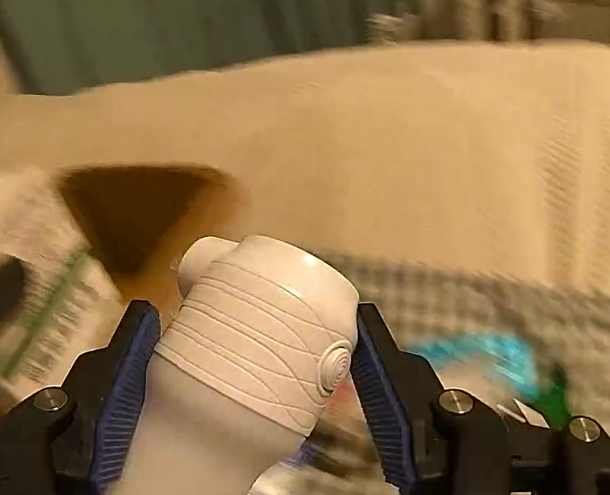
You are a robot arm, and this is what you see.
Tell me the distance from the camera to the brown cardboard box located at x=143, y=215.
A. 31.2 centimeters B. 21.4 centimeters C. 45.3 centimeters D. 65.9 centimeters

C. 45.3 centimeters

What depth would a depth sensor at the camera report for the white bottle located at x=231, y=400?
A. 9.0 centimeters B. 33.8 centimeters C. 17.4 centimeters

A. 9.0 centimeters

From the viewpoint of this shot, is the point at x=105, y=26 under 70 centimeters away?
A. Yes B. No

B. No

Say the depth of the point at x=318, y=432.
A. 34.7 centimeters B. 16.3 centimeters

A. 34.7 centimeters

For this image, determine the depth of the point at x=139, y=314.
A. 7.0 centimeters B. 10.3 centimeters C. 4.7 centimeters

B. 10.3 centimeters

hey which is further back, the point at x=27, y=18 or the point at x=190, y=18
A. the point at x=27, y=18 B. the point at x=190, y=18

B. the point at x=190, y=18

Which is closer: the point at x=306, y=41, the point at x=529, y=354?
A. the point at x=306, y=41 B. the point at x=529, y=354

B. the point at x=529, y=354

